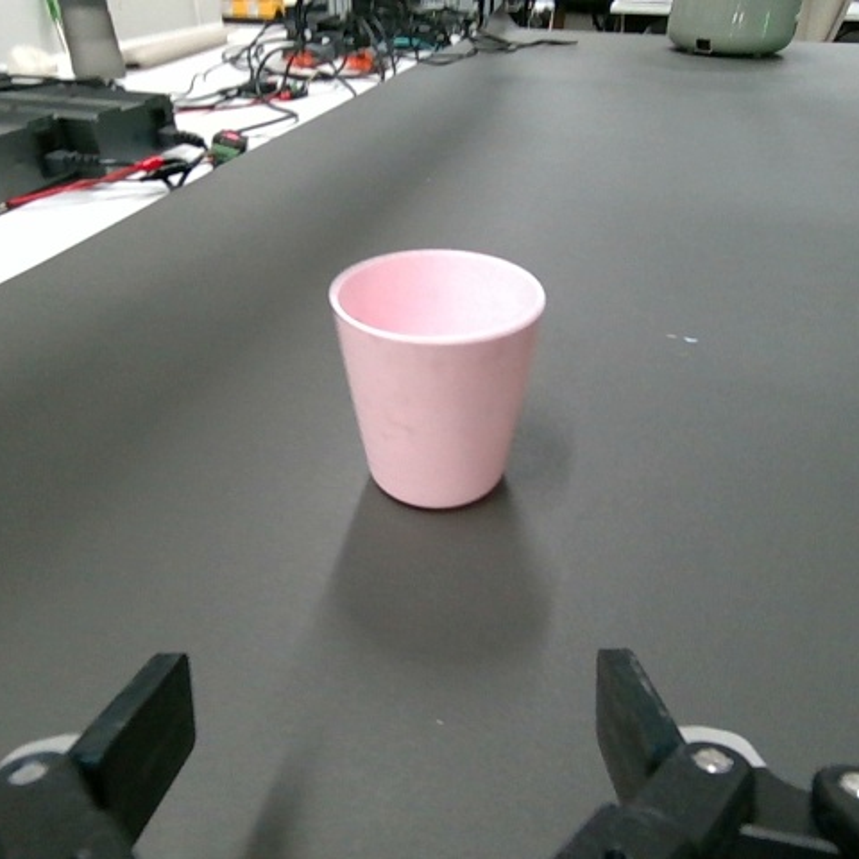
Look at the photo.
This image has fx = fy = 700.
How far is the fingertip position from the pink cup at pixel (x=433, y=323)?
It measures 162 millimeters.

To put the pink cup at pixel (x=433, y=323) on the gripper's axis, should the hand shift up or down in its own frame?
Move up.

